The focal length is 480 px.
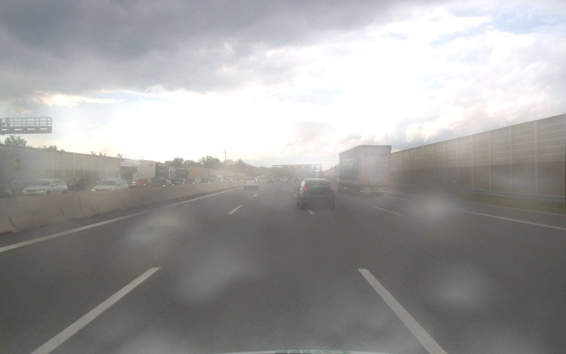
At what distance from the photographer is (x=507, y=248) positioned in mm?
10455

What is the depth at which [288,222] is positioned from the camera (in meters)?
16.3

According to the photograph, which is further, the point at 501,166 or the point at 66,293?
the point at 501,166

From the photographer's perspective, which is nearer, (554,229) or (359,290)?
(359,290)

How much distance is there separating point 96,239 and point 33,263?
3.29m

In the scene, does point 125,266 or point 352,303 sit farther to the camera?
point 125,266

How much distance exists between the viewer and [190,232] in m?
13.2

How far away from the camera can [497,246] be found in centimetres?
1074

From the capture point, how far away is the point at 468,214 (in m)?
20.7

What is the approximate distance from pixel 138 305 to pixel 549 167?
3483cm

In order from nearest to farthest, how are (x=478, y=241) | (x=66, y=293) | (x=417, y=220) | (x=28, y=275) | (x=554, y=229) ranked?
(x=66, y=293) < (x=28, y=275) < (x=478, y=241) < (x=554, y=229) < (x=417, y=220)

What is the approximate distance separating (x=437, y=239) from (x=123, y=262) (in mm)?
7447

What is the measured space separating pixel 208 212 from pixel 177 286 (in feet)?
45.9

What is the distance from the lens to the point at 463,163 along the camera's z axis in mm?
50450

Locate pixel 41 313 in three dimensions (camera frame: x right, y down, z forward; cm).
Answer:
(-278, 151, 539)

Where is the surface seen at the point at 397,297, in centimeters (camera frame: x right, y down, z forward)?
(141, 150, 610)

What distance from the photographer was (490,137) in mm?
43623

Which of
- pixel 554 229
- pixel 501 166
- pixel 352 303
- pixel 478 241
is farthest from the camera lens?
pixel 501 166

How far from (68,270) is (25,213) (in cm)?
666

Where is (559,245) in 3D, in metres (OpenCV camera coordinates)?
(6.32, 1.58, 11.09)

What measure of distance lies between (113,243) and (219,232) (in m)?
3.12

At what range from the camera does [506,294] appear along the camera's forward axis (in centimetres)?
630

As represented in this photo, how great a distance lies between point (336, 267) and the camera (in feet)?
26.5
